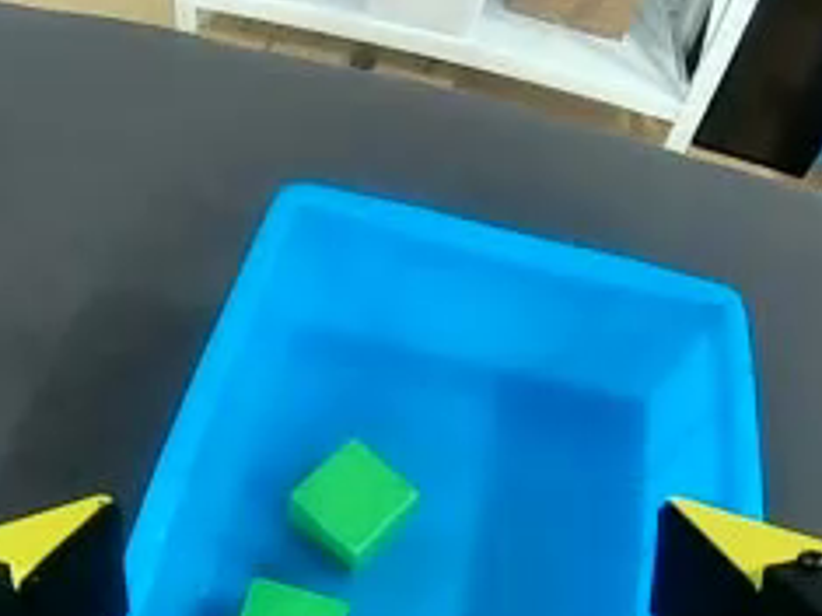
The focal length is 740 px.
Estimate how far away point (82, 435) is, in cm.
25.4
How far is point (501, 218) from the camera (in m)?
0.36
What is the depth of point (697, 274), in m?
0.35
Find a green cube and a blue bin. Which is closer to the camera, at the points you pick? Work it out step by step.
Green cube: pixel (348, 505), depth ≈ 22.8 cm
Blue bin: pixel (550, 383), depth ≈ 28.9 cm
Comparison: 22.8 < 28.9
Closer: green cube
